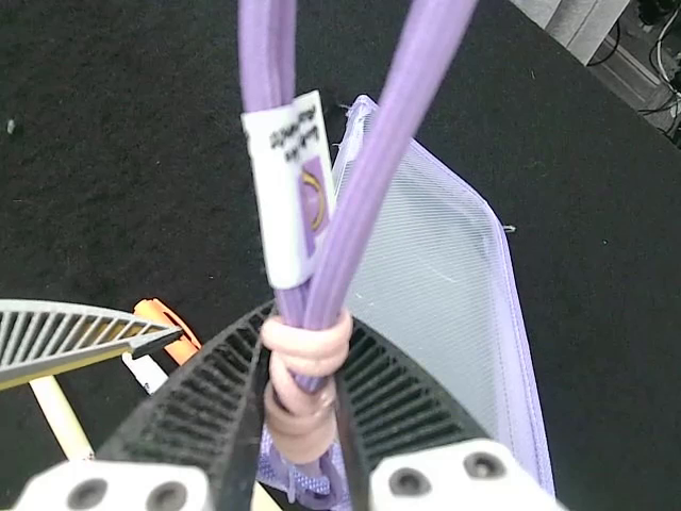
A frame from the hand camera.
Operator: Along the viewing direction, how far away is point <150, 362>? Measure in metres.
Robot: Roughly 0.254 m.
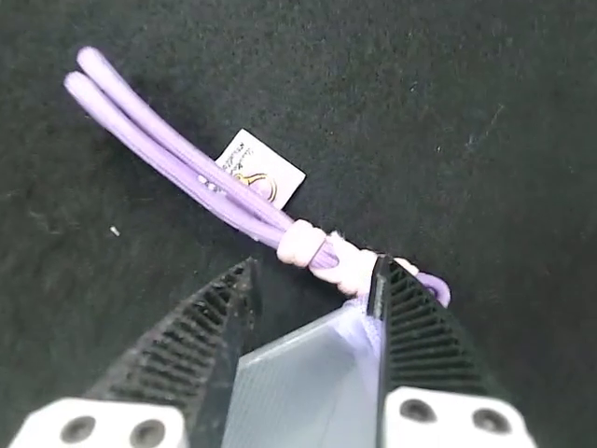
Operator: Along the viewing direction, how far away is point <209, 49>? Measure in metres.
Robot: Roughly 0.160 m.
